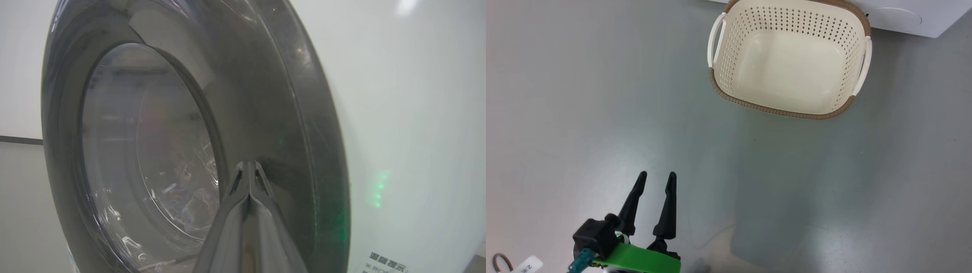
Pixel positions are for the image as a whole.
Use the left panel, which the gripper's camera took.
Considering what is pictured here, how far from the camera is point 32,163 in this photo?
0.912 meters

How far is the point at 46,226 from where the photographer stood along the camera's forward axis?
604 millimetres

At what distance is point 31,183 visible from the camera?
2.625 feet

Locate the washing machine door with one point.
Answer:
[265,95]
